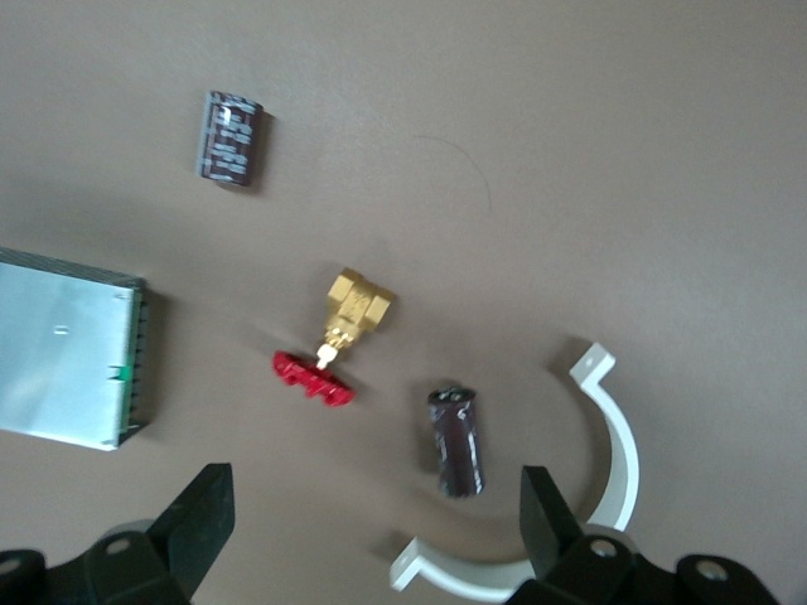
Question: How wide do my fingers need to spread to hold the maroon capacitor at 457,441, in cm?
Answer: About 2.5 centimeters.

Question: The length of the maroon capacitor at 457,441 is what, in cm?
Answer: 6.6 centimeters end to end.

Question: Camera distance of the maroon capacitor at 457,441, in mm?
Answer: Around 289 millimeters.

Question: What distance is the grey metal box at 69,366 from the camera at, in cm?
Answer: About 27.4 centimeters.

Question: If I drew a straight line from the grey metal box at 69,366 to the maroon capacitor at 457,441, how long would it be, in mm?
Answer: Roughly 225 millimeters in a straight line.

